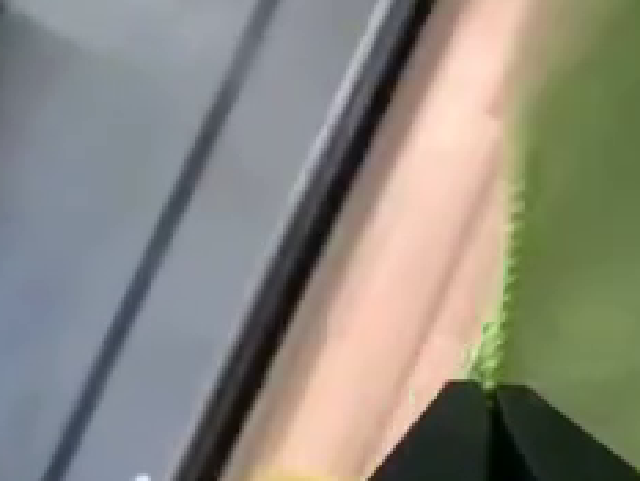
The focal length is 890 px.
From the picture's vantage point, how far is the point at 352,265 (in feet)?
1.696

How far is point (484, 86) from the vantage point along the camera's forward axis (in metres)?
0.491

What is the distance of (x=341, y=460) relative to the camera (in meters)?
0.478

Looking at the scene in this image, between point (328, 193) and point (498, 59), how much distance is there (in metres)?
0.131

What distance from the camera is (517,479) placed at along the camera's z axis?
8.4 cm

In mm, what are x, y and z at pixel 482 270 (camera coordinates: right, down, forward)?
(85, 16, 454)

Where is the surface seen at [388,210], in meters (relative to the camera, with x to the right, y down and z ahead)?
(0.041, -0.017, 0.511)

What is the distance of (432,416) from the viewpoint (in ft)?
0.303

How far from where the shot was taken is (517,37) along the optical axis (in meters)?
0.486

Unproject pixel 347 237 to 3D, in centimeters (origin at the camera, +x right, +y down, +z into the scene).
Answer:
(1.8, -0.1, 52.7)

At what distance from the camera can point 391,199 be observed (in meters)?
0.513

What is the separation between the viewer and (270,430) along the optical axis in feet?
1.708

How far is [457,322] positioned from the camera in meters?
0.455
